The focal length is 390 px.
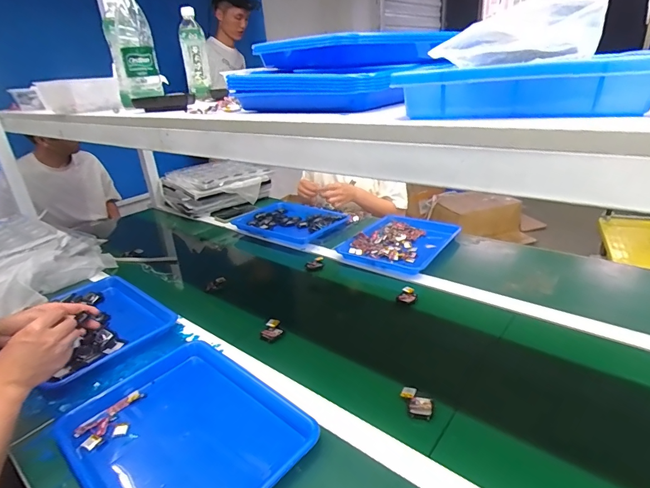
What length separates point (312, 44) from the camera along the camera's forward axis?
0.518 m

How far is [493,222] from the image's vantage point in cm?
243.5

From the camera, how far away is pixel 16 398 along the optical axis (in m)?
0.547

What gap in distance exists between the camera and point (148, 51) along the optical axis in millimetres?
754

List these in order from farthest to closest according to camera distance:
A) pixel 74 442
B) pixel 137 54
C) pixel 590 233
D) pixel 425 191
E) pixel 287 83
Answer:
1. pixel 425 191
2. pixel 590 233
3. pixel 137 54
4. pixel 74 442
5. pixel 287 83

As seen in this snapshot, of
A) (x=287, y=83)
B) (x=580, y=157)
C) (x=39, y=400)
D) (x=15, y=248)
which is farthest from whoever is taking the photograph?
(x=15, y=248)

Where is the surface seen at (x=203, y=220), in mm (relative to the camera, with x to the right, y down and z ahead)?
(-423, -83, 1365)

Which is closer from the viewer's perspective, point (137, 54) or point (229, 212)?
point (137, 54)

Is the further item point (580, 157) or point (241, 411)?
point (241, 411)

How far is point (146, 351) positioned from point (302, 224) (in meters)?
0.604

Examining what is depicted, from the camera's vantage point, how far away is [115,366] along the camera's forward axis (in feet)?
2.268

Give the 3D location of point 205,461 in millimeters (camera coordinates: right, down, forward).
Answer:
(-159, 289, 519)

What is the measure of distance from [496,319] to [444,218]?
5.702ft

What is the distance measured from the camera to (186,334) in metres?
0.772

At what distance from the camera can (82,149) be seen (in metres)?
1.686

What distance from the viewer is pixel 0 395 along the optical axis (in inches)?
20.96

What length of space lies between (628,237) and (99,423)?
2.317m

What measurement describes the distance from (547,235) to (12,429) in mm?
2621

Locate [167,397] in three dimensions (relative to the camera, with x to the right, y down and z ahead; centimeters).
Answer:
(-25.1, 24.5, 62.3)

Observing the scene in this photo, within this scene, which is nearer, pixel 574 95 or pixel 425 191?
pixel 574 95

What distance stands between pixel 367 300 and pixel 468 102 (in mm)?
1002

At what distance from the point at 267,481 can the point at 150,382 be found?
29.5 centimetres

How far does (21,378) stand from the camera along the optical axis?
545mm
